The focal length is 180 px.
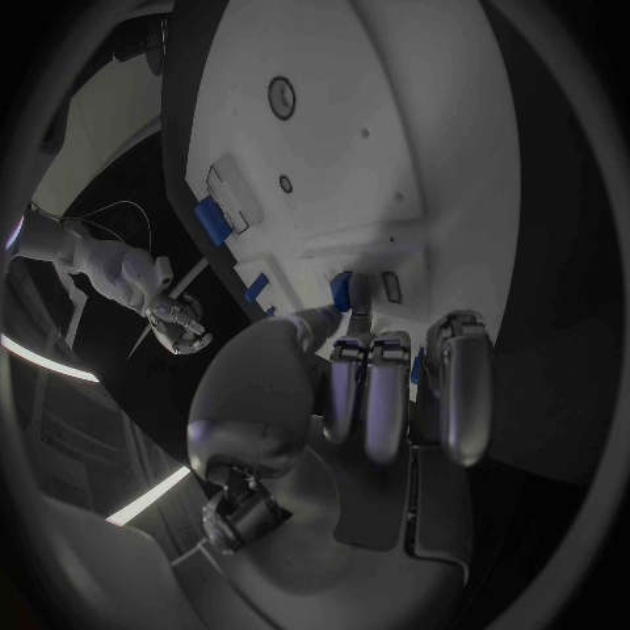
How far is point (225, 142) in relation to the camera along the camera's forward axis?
0.131 meters

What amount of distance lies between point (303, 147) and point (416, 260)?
3.45 inches

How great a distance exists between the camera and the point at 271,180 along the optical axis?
12.7cm

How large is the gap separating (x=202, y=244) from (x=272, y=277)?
37.6cm

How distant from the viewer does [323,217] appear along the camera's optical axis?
120 mm

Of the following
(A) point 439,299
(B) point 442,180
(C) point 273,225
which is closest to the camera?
(B) point 442,180

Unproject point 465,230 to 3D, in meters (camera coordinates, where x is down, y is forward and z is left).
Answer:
(-0.036, 0.070, -0.077)

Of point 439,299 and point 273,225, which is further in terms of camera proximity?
point 273,225

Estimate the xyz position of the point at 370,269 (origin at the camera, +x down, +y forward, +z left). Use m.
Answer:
(-0.027, 0.125, -0.039)

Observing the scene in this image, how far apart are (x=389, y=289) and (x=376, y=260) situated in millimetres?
21

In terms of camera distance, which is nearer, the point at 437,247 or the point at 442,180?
the point at 442,180

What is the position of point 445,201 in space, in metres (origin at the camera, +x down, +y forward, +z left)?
(-0.046, 0.070, -0.065)

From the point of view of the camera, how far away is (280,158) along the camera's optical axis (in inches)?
4.20

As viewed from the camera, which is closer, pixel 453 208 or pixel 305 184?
pixel 453 208

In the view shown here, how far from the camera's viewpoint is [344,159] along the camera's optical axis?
3.25 inches

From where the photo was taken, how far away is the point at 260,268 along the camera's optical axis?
0.242 m

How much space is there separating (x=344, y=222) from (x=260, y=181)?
9.4 cm

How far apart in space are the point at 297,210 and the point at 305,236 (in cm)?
2.1

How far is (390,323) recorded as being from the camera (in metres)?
0.163

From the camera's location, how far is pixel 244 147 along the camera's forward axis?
122 millimetres

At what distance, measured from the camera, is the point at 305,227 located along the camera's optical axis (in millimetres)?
140

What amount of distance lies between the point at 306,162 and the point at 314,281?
11.5 cm

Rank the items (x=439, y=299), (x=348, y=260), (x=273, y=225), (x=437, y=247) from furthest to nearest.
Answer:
(x=273, y=225)
(x=348, y=260)
(x=439, y=299)
(x=437, y=247)
